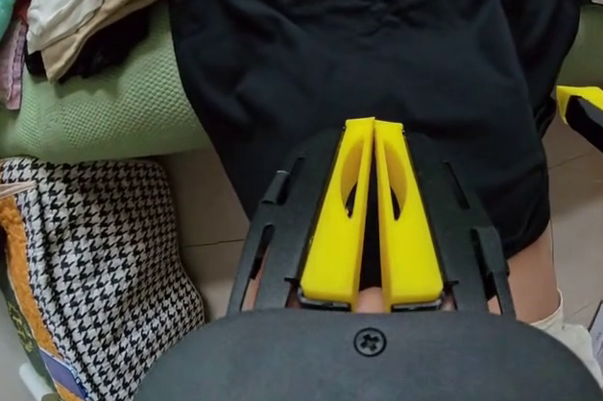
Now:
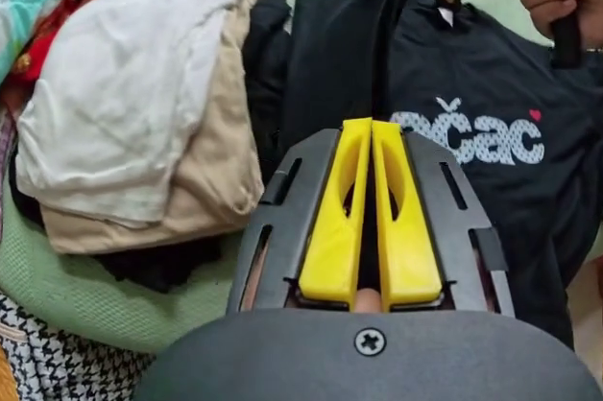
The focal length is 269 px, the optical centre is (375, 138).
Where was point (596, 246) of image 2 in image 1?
[585, 46]
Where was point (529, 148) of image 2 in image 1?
out of view
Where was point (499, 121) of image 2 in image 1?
out of view
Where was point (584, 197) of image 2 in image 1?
out of view
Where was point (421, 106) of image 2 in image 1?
out of view
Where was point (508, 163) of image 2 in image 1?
out of view
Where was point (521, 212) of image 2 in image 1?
out of view
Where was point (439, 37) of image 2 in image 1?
out of view
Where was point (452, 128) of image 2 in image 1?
out of view
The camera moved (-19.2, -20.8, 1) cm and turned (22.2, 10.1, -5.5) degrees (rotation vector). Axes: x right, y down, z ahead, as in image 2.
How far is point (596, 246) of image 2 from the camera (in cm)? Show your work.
Match in image 1: (585, 46)
Lens distortion: too large to triangulate
Depth by eye ≈ 45.7 cm
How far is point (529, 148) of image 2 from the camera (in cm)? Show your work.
Match in image 1: out of view, so can't triangulate
Depth by eye ≈ 44.9 cm
